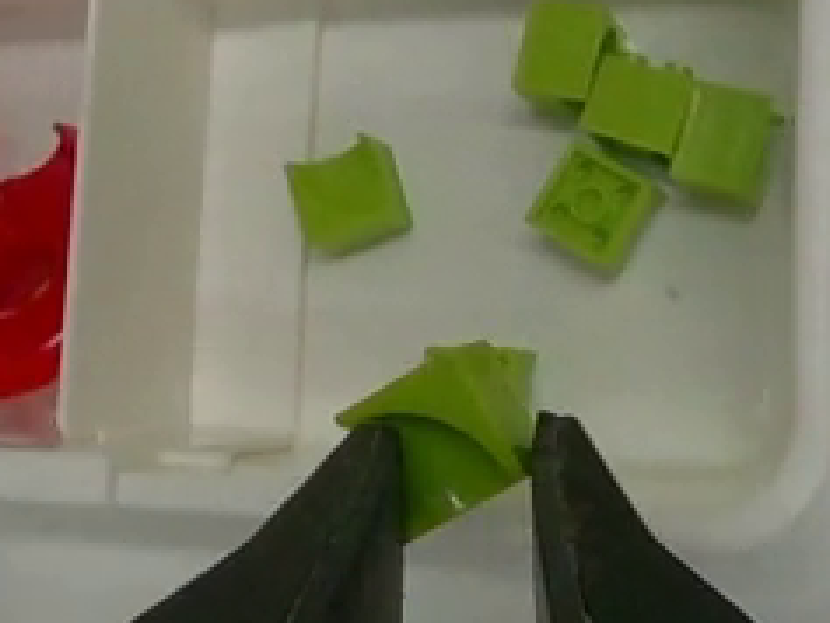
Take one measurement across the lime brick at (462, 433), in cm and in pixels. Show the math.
Real size ≈ 1.6 cm
Opposite edges: (417, 361), (499, 492)
Size in the image = sqrt((499 - 417)^2 + (492 - 361)^2) = 155 px
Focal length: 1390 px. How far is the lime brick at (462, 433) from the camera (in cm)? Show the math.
Depth = focal length * real size / size in the image = 1390 * 1.6 / 155 = 14.3 cm
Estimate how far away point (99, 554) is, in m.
0.26
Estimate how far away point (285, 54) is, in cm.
25.4
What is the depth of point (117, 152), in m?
0.23
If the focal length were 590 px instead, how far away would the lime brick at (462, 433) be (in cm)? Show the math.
Depth = focal length * real size / size in the image = 590 * 1.6 / 155 = 6.1 cm
